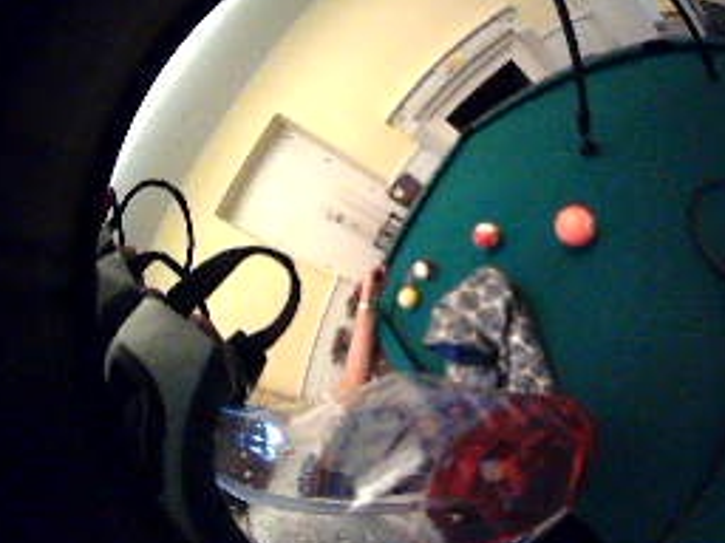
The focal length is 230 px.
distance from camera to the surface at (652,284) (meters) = 0.096
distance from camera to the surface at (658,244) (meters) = 0.095
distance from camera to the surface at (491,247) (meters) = 0.394
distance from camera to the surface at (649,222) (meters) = 0.109
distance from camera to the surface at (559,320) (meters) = 0.210
